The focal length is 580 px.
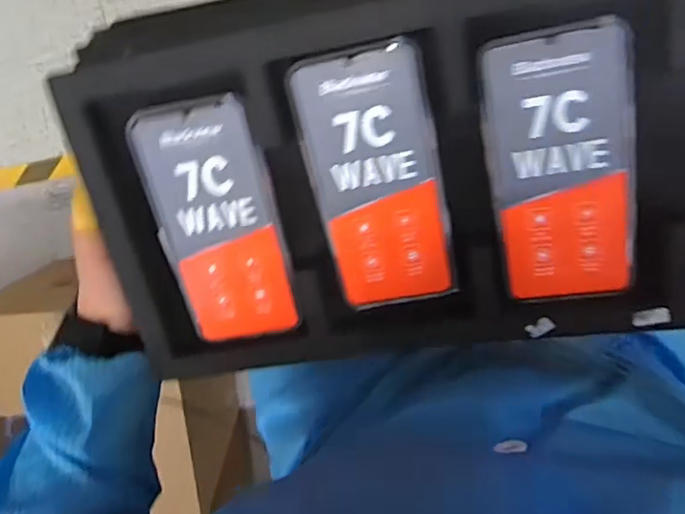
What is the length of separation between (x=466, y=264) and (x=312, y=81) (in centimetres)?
15.4

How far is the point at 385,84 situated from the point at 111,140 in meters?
0.174

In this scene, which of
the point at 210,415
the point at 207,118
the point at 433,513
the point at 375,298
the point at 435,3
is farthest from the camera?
the point at 210,415

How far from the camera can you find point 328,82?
343 millimetres

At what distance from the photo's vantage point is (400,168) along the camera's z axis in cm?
35.9

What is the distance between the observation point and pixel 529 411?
1.202ft

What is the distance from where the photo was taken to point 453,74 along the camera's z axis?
33.2 cm

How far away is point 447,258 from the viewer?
38.2cm

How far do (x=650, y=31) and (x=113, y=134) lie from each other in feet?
1.020

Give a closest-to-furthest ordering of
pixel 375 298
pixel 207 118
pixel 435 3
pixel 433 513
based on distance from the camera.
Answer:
1. pixel 433 513
2. pixel 435 3
3. pixel 207 118
4. pixel 375 298

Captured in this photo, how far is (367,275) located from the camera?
392mm

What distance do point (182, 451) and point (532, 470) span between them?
769 mm

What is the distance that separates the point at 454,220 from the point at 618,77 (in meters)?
0.122

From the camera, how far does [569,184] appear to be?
345 mm

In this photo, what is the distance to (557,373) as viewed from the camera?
39.8cm

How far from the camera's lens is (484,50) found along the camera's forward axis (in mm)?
323

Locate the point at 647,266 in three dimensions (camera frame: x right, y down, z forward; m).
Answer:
(0.185, 0.006, 0.353)

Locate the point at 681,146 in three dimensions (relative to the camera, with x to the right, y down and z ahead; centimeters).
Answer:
(19.2, -6.3, 32.9)

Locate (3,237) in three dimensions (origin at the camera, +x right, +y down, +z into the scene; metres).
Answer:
(-0.764, -0.043, 1.309)

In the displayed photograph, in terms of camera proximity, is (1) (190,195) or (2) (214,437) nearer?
(1) (190,195)

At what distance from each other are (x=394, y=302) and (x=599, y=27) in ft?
0.673

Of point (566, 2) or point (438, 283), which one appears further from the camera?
point (438, 283)

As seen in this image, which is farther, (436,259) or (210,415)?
(210,415)
